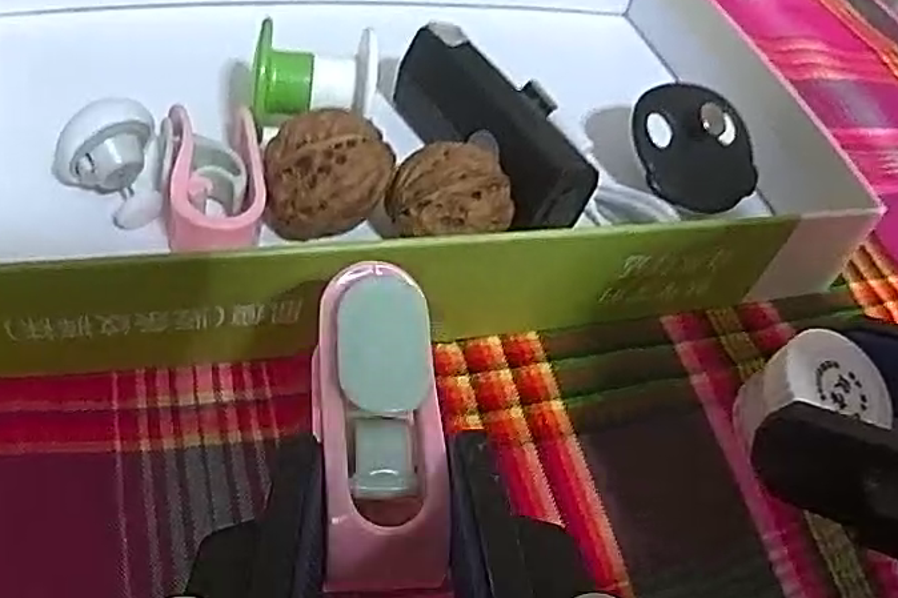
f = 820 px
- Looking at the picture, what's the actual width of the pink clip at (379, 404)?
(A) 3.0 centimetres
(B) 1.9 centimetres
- (B) 1.9 centimetres
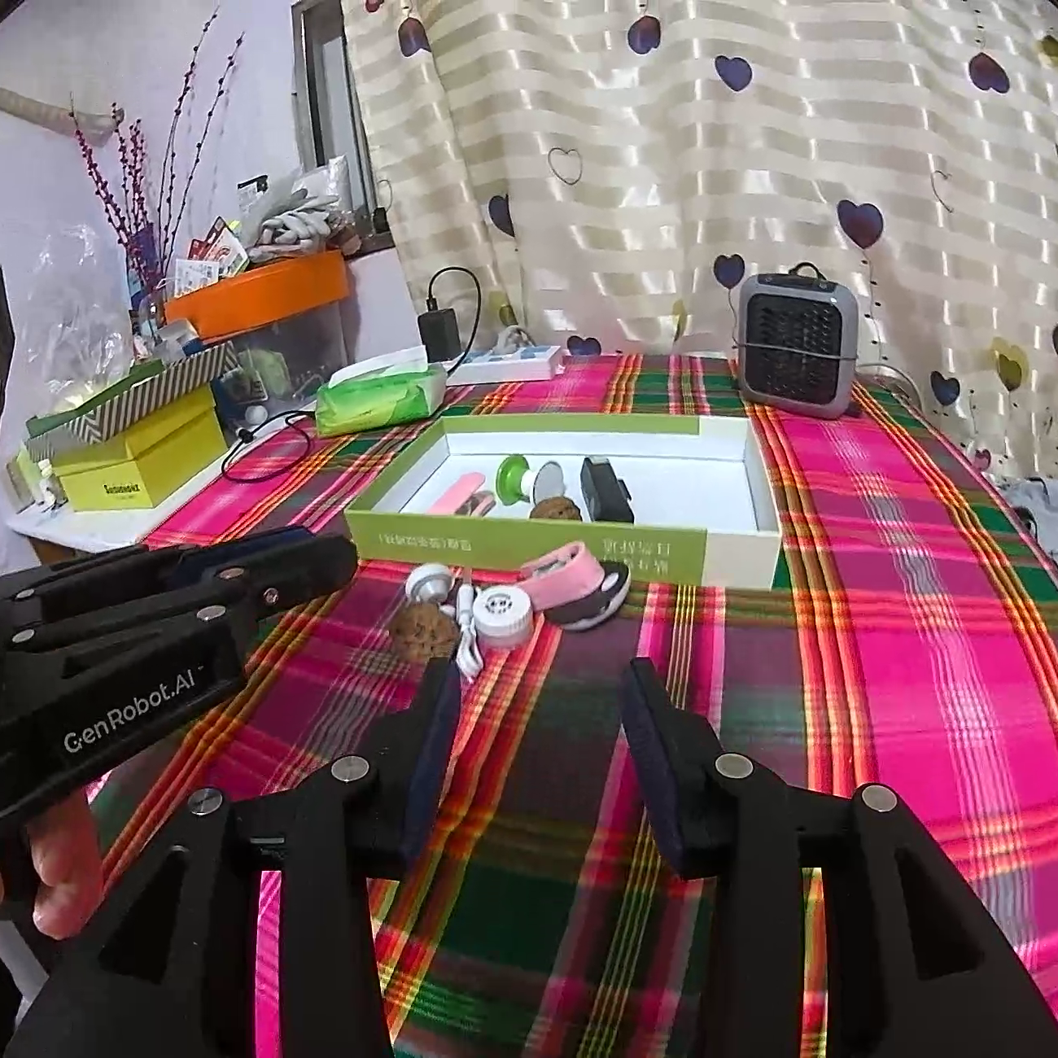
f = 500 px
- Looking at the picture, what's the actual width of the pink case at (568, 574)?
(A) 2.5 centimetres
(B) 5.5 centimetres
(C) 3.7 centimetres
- (C) 3.7 centimetres
